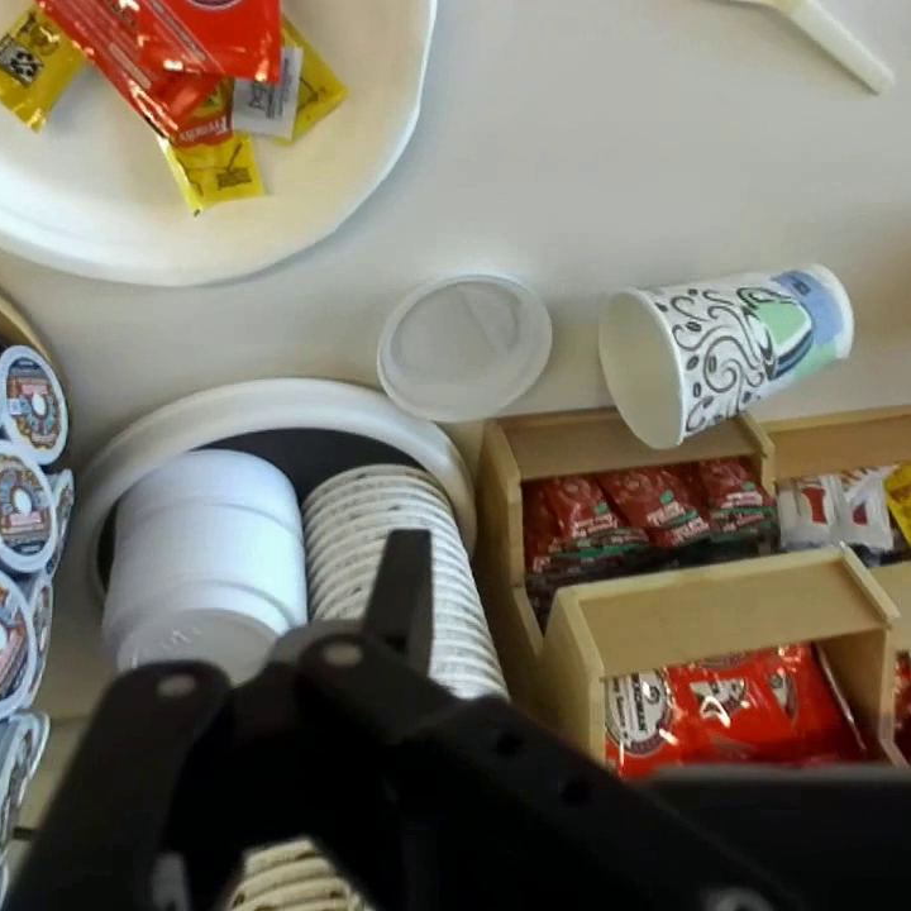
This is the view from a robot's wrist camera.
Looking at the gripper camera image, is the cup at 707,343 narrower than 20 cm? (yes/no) yes
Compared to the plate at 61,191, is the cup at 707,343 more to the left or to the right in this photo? right
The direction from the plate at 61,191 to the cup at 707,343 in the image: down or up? down
